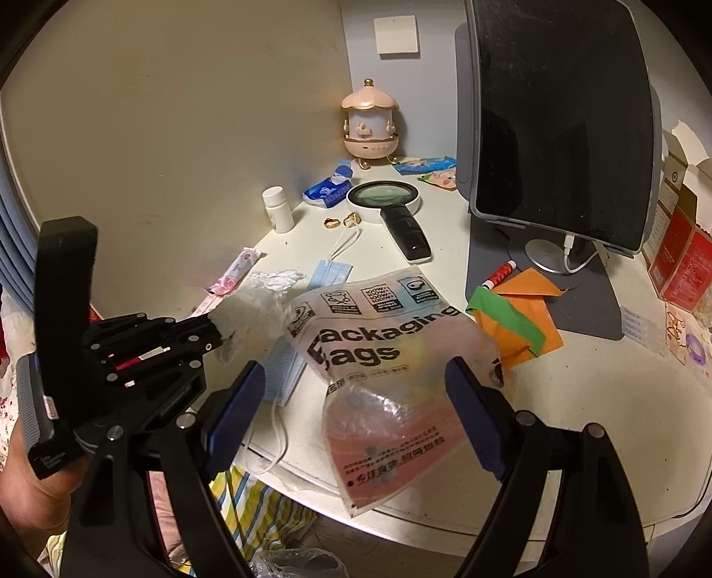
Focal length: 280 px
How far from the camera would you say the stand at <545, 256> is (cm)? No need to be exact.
Roughly 27 cm.
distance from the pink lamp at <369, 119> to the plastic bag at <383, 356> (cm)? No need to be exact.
About 44 cm, straight-line.
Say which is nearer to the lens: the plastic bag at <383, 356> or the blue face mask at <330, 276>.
The plastic bag is closer.
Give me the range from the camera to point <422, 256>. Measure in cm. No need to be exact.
I'd estimate 28 cm.
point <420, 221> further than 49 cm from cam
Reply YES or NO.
NO
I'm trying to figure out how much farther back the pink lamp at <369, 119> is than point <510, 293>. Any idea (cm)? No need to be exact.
21 cm.
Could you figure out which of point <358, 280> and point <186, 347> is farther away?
I think point <358, 280>.
